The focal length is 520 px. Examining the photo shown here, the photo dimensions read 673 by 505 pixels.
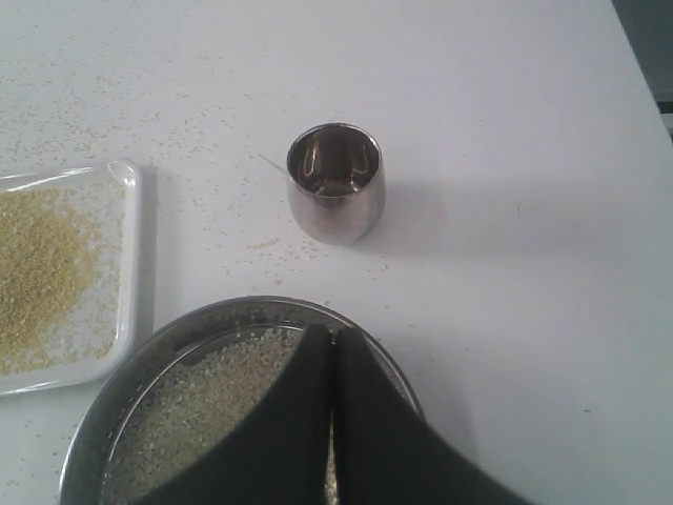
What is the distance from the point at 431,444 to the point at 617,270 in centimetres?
37.2

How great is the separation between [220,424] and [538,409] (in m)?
0.211

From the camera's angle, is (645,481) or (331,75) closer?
(645,481)

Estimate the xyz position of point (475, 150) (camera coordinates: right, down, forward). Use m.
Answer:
(0.123, -0.071, 0.456)

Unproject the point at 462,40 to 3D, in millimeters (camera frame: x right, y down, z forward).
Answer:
(128, -193, 528)

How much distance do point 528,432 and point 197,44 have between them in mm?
478

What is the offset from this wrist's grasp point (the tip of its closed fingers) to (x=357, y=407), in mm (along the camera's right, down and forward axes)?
(4, -4, -38)

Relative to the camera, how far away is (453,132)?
46.8cm

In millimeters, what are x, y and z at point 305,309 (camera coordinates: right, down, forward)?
(-20, 53, 352)

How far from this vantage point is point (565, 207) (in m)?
0.420

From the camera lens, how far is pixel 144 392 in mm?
357

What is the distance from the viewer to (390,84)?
504 mm

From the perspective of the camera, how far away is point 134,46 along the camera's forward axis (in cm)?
56.0

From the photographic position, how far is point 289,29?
1.824 ft

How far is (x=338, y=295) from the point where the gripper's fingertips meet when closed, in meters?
0.275

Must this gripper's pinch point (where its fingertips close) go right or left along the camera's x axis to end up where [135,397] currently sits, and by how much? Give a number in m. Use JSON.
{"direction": "left", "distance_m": 0.134}

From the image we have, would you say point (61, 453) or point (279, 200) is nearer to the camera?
point (61, 453)

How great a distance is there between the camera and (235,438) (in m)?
0.072

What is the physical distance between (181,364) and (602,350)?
29.2 centimetres

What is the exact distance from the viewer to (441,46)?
52.6 centimetres

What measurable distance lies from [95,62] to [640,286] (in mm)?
550

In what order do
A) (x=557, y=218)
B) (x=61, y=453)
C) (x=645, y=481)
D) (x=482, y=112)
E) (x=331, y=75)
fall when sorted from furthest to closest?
1. (x=331, y=75)
2. (x=482, y=112)
3. (x=557, y=218)
4. (x=61, y=453)
5. (x=645, y=481)

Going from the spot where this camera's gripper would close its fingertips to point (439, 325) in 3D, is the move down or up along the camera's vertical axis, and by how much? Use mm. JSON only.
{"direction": "down", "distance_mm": 37}

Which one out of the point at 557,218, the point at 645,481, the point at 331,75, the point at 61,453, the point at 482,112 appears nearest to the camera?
the point at 645,481

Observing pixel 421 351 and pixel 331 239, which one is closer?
pixel 421 351

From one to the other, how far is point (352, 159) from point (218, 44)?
251 millimetres

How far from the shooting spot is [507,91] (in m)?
0.488
